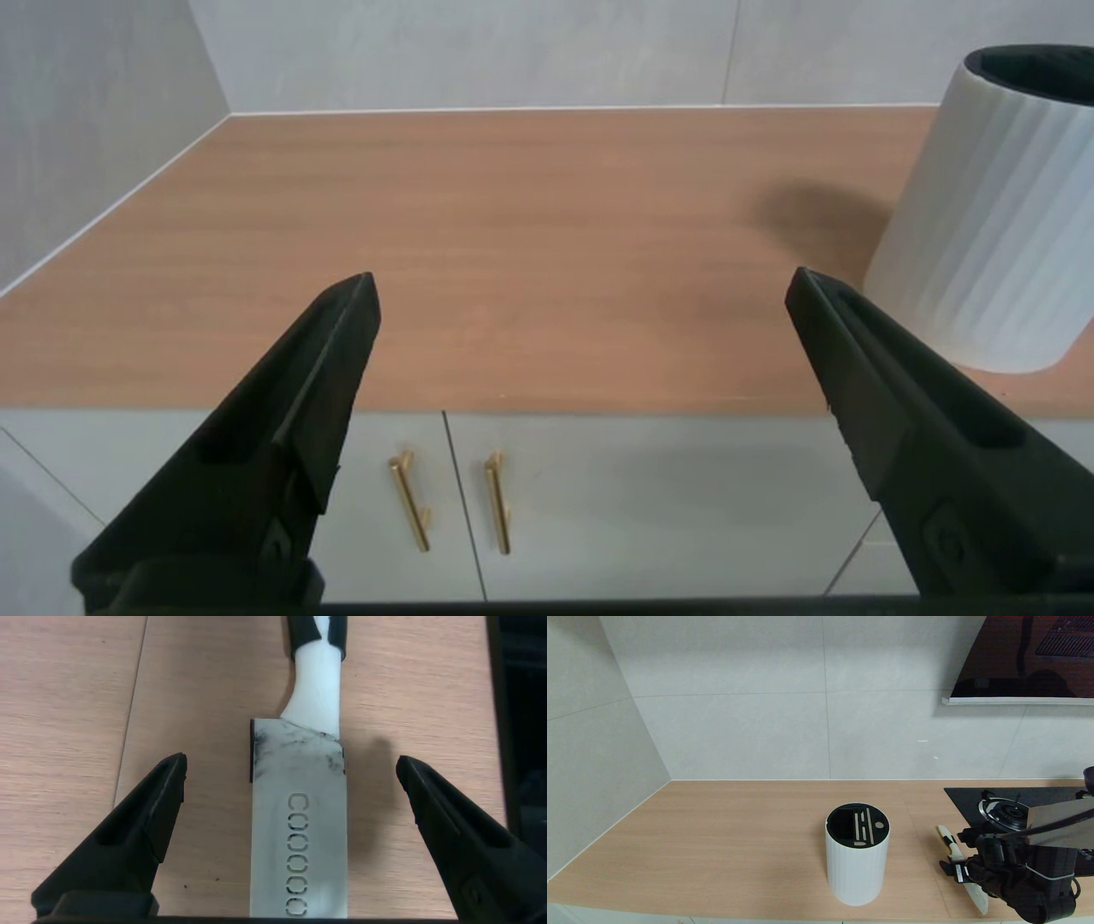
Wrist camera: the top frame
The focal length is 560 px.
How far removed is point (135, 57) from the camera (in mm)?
710

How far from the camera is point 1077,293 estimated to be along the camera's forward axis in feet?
1.20

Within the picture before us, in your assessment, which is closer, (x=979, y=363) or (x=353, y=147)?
(x=979, y=363)

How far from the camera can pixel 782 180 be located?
68.0cm

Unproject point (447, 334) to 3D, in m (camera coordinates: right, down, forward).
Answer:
(-0.082, 0.016, 0.467)

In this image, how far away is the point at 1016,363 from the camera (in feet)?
1.33

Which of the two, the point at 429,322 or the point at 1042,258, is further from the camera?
the point at 429,322

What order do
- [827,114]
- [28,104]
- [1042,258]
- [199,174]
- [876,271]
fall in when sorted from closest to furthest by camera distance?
[1042,258] → [876,271] → [28,104] → [199,174] → [827,114]

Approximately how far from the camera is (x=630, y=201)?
2.121 ft

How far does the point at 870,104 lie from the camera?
87.4 centimetres

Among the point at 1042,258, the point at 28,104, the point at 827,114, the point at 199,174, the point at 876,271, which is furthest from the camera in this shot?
the point at 827,114

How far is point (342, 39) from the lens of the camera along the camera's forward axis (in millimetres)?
839

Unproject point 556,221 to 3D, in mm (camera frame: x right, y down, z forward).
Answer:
(12, -102, 610)

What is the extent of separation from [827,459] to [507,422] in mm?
272

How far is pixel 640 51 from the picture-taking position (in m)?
0.83

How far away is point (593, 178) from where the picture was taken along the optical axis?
27.32 inches

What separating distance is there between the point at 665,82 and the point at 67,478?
896 millimetres

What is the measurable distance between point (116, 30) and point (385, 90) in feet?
1.13

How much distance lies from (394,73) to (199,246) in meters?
0.44

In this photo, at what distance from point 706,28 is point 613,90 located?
0.528 feet

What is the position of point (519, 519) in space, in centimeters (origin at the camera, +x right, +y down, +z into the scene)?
(-2.5, 20.3, 55.5)

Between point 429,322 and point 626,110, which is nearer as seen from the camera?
point 429,322

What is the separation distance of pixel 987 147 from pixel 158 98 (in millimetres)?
920
